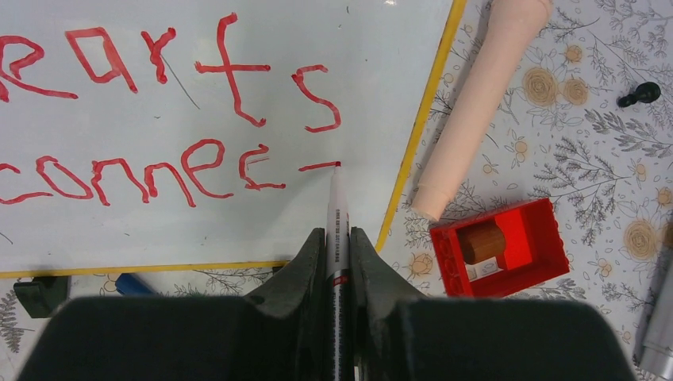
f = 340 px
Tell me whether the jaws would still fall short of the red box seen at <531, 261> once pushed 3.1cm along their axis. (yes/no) yes
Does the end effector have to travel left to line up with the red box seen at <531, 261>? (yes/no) no
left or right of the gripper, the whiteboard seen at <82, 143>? left
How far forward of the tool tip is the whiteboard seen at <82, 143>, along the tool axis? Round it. approx. 4cm
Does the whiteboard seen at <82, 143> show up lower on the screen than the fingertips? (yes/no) no
